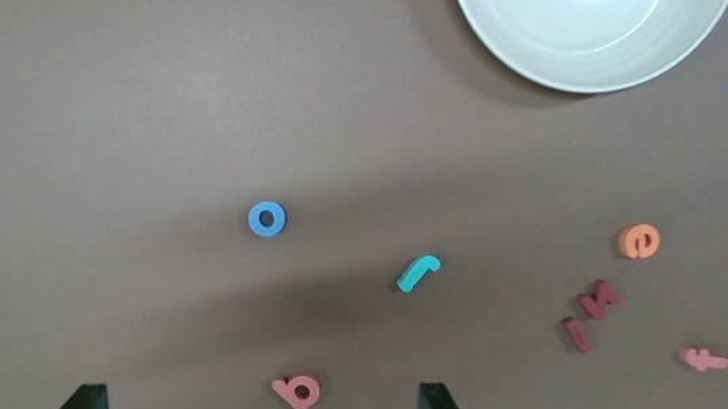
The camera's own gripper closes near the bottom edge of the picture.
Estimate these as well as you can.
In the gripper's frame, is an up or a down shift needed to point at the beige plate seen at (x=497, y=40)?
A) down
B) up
B
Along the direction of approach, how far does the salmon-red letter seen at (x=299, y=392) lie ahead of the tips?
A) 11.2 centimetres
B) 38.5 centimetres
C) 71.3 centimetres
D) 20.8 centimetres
D
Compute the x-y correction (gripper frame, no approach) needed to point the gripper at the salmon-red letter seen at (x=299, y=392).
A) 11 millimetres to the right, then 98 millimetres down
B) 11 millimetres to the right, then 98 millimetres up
A
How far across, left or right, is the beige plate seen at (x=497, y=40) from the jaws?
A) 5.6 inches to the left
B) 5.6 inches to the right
B
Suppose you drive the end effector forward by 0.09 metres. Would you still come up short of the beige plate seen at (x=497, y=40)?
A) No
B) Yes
B
